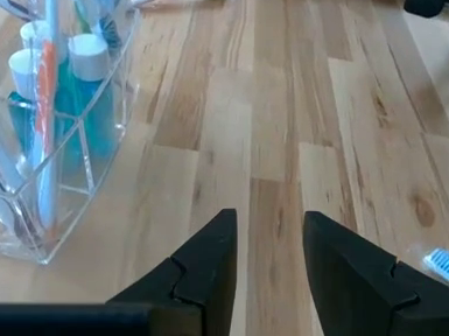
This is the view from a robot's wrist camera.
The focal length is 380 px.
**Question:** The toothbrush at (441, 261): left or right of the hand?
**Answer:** Right.

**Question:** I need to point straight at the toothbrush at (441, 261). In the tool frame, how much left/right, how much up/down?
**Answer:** Right 5.5 inches, down 4.2 inches.

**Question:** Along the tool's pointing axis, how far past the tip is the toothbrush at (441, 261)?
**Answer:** 5.6 inches.

